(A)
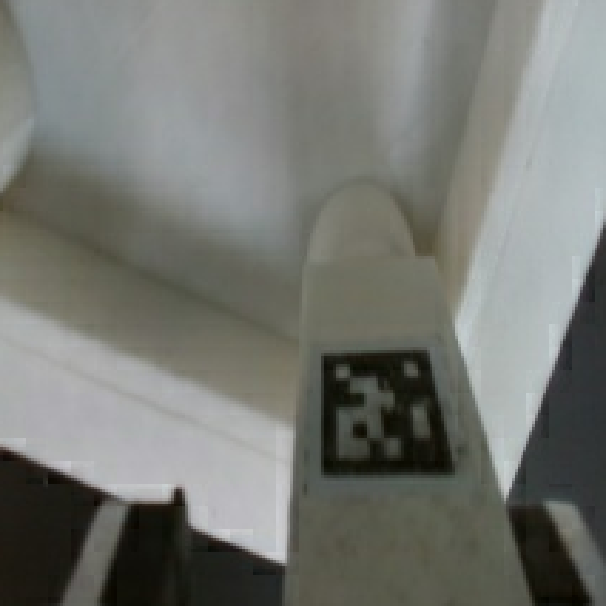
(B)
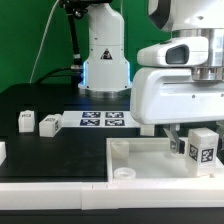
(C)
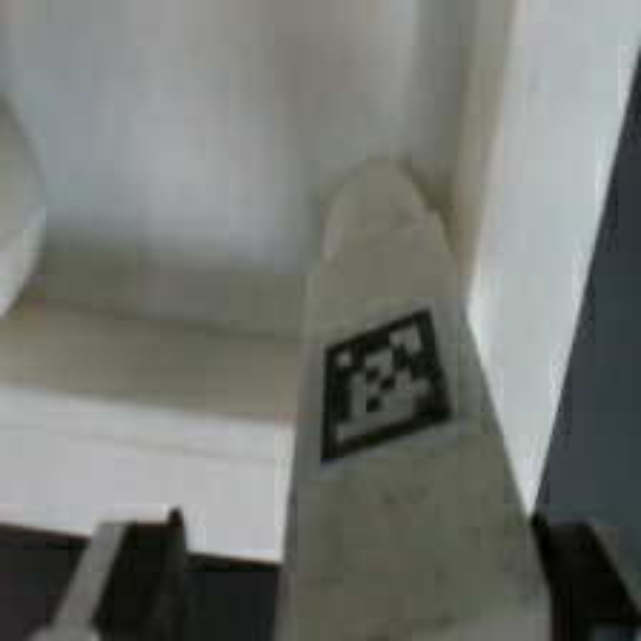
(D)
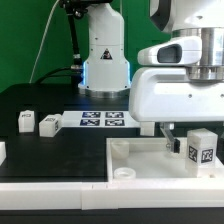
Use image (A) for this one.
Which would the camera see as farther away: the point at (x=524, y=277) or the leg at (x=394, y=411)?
point at (x=524, y=277)
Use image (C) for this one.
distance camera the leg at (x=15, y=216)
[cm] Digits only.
12.1
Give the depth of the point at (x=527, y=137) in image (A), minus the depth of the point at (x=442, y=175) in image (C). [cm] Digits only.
-2.9
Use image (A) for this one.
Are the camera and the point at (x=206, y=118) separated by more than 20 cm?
no
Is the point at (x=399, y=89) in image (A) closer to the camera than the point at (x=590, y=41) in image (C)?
no
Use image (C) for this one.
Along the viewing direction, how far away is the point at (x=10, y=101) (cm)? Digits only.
12.5
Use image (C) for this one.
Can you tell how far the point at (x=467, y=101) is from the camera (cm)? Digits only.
12.0
